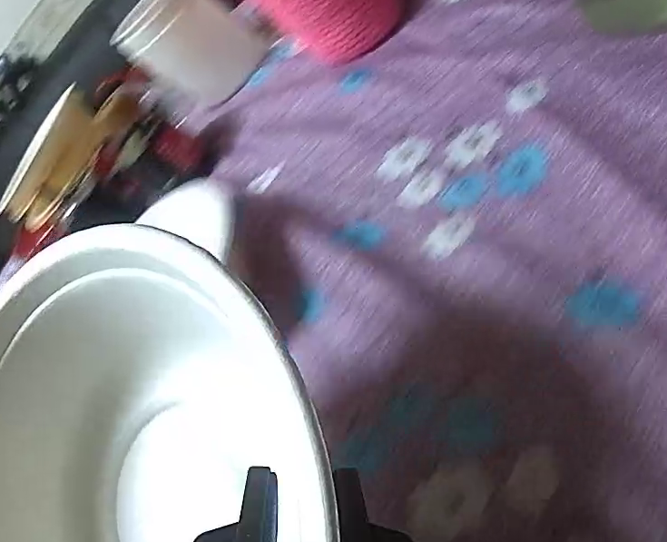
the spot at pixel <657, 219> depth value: 0.17 metres
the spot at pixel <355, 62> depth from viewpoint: 0.35 metres
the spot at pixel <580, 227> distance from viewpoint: 0.19 metres
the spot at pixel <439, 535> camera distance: 0.16 metres
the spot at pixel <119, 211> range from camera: 0.43 metres
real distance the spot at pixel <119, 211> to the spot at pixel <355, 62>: 0.22 metres
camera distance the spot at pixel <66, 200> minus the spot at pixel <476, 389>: 0.26 metres
